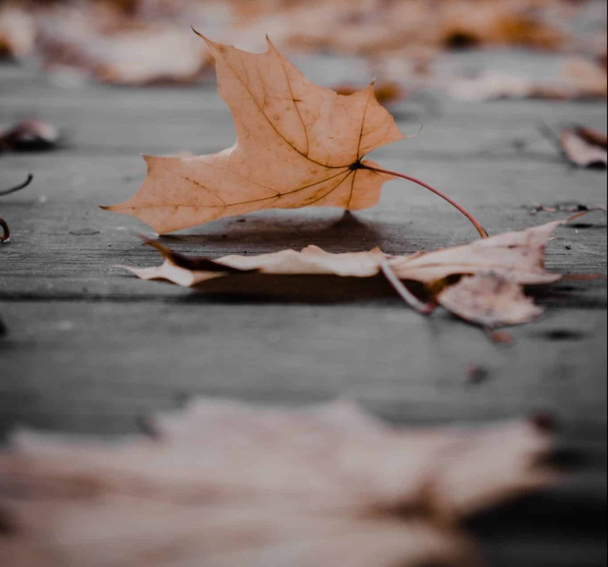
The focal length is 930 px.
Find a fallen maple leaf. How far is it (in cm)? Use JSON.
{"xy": [418, 268], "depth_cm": 24.1}
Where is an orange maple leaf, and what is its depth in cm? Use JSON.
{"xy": [274, 151], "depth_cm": 27.4}
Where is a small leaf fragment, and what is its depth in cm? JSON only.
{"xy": [489, 300], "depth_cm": 23.0}
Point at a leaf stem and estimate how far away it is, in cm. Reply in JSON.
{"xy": [433, 190], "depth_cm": 27.1}
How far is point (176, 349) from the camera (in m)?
0.22
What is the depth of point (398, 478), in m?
0.18
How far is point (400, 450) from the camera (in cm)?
18.6
